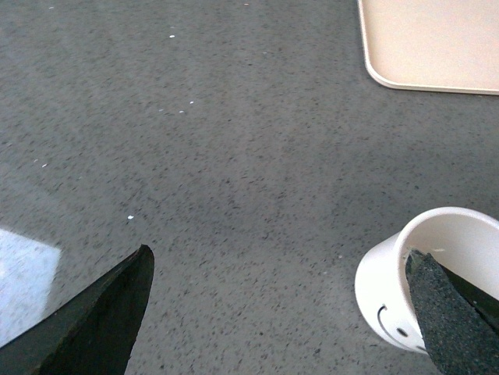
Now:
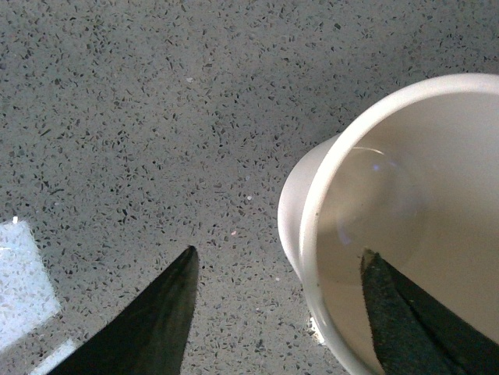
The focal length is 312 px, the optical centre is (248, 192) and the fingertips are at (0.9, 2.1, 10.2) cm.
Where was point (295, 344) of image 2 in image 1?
[341, 364]
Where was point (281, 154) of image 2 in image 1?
[367, 240]
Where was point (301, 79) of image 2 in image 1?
[389, 205]
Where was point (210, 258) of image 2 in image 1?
[306, 281]
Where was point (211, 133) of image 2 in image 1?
[330, 213]
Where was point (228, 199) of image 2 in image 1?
[328, 252]
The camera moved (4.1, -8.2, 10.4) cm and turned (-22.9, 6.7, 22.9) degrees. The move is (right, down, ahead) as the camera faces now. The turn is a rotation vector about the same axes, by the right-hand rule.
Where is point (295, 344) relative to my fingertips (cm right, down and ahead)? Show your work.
Same point in image 1: (341, 364)
Lens distortion: small
Corrected for the turn = (341, 364) rotated by (22.9, -6.7, -22.9) degrees = (324, 190)
Shift in y = 190 - 344 = -154 px
Pixels from centre = 190 - 192 = -2 px
Depth = (focal length * move down - pixels from centre * move ahead) / shift = (312 * (-8.2) - (-2) * 10.4) / (-154) = (-2558.4 - (-20.8)) / (-154) = -2537.6 / (-154) = 16.5 cm
Right of the camera = (x - centre x) * depth / focal length = (295 - 248) * 16.5 / 312 = 2.5 cm
Down from the camera = (y - centre y) * depth / focal length = (344 - 192) * 16.5 / 312 = 8.0 cm
From the fingertips = (right, down, depth) - fingertips = (2.5, 8.0, 16.5) - (0.9, 2.1, 10.2) = (1.6, 5.9, 6.3) cm
Between the fingers? no
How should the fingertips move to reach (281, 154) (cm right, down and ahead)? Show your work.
Same point in image 1: (367, 240)
Lens distortion: small
Corrected for the turn = (367, 240) rotated by (22.9, -6.7, -22.9) degrees = (316, 73)
Shift in y = 73 - 154 = -81 px
Pixels from centre = 73 - 192 = -119 px
Depth = (focal length * move down - pixels from centre * move ahead) / shift = (312 * (-8.2) - (-119) * 10.4) / (-81) = (-2558.4 - (-1237.6)) / (-81) = -1320.8 / (-81) = 16.3 cm
Right of the camera = (x - centre x) * depth / focal length = (281 - 248) * 16.3 / 312 = 1.7 cm
Down from the camera = (y - centre y) * depth / focal length = (154 - 192) * 16.3 / 312 = -2.0 cm
From the fingertips = (right, down, depth) - fingertips = (1.7, -2.0, 16.3) - (0.9, 2.1, 10.2) = (0.8, -4.1, 6.1) cm
Between the fingers? no
